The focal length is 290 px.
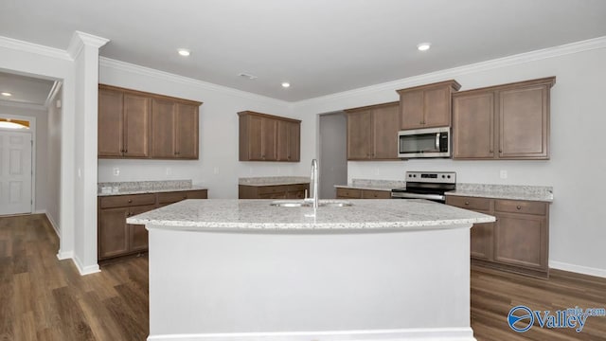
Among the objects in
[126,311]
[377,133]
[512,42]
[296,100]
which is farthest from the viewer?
[296,100]

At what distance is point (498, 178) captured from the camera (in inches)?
156

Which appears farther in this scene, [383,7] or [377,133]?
[377,133]

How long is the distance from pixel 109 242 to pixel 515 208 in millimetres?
4851

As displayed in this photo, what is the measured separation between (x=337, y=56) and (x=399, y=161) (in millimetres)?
2107

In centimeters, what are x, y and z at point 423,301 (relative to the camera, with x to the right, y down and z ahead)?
(83, 90, 203)

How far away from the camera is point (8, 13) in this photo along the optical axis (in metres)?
2.77

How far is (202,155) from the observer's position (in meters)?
5.08

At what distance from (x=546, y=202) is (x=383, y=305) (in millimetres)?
2505

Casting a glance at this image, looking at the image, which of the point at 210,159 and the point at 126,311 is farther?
the point at 210,159

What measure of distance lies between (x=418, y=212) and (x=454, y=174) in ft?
8.88

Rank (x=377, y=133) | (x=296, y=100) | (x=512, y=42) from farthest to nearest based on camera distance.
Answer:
(x=296, y=100)
(x=377, y=133)
(x=512, y=42)

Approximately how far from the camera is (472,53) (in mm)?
3711

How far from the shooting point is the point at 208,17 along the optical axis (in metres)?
2.84

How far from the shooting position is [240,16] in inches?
111

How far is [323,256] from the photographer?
6.40 feet

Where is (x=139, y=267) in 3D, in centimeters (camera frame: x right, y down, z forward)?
(-195, 116, 352)

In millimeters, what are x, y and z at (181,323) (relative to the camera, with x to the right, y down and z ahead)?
(-802, 1008, 1943)

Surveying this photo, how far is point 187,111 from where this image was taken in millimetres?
4570

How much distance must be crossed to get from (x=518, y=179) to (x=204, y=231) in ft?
12.9

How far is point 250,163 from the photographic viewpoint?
19.1ft

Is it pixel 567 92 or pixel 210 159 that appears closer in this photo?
pixel 567 92

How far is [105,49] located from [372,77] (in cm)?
368
